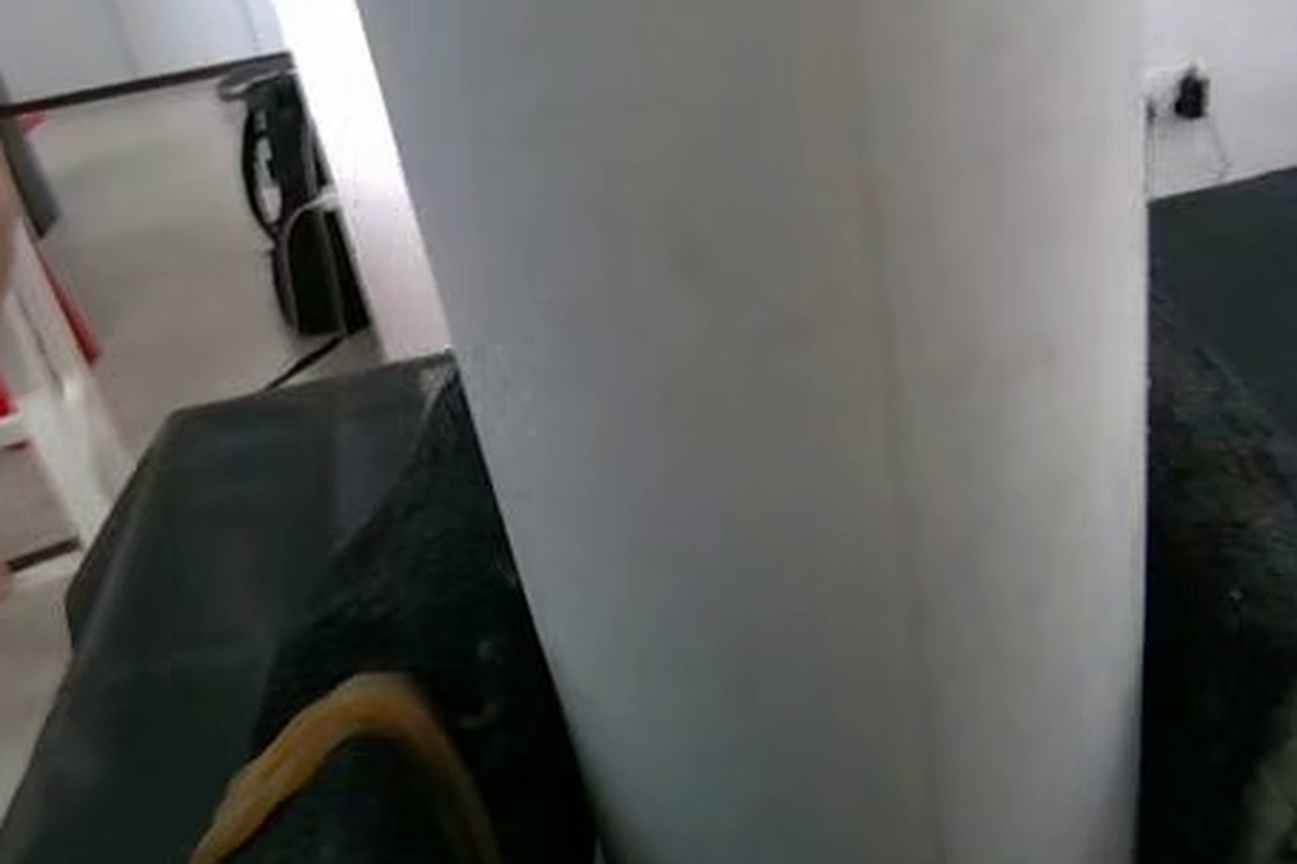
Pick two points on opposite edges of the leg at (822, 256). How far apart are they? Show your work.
Real size: about 3.8 cm
Edges: (429, 256), (1144, 256)
Size in the image = 1144 - 429 = 715 px
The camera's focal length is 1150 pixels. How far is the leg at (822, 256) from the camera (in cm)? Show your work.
Distance from the camera = focal length * real size / size in the image = 1150 * 3.8 / 715 = 6.1 cm
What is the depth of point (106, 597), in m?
0.346
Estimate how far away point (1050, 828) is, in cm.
6.0
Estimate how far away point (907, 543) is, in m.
0.055
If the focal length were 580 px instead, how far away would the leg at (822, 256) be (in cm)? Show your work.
Distance from the camera = focal length * real size / size in the image = 580 * 3.8 / 715 = 3.1 cm
